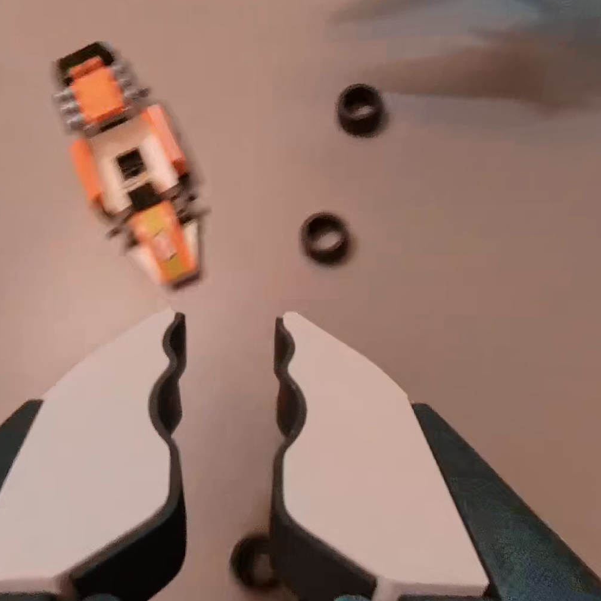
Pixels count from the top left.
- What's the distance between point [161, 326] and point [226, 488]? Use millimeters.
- 99 mm.
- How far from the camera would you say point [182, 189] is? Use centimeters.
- 21.8 cm.
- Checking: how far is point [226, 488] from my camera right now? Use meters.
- 0.184 m.
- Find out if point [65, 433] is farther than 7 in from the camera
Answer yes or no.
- No.
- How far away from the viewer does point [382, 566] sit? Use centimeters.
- 6.3 cm.
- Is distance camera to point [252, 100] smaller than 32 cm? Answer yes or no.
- Yes.
